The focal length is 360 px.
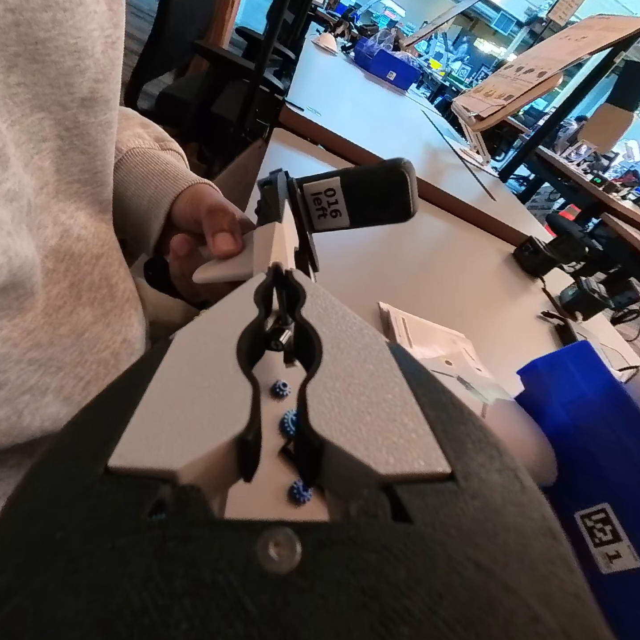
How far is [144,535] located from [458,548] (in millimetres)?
45

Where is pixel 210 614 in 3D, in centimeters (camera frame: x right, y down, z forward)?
(-1.4, 3.6, 4.4)

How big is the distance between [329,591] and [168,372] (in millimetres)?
55

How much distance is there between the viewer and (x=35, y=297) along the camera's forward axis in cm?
16.8

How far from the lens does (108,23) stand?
0.567ft

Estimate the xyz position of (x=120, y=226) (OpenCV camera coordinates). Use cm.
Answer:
(-16.4, -7.8, 27.3)

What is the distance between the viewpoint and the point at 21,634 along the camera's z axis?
40 millimetres

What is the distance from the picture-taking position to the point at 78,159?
0.196 m

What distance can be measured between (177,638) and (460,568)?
3.7cm

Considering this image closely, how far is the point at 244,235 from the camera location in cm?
21.7

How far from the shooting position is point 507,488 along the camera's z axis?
6.7 centimetres

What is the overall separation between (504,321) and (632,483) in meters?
0.294

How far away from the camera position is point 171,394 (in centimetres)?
7.6

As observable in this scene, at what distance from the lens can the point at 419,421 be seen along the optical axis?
0.077 meters

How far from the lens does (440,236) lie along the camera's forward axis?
67.2 centimetres

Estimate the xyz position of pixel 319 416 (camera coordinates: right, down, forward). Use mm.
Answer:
(-1, 20, 76)

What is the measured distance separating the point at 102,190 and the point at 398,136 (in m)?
0.921
